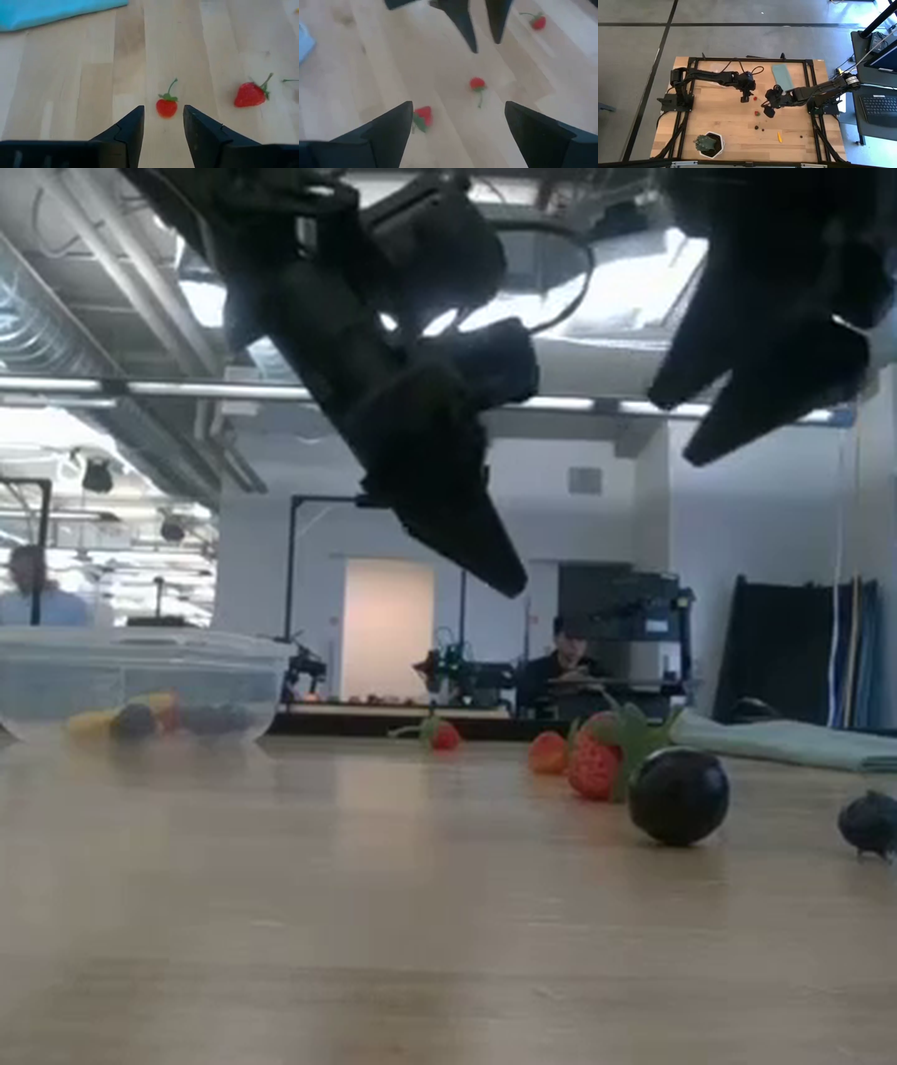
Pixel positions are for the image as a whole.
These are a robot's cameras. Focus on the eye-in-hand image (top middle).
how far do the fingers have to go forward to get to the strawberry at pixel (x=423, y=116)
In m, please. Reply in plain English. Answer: The strawberry at pixel (x=423, y=116) is 0.103 m ahead.
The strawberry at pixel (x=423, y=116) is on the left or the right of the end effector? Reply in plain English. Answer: Going by the photo, left.
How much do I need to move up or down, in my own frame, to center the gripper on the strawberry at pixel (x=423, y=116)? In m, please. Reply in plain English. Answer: 0.072 m down in the wrist view.
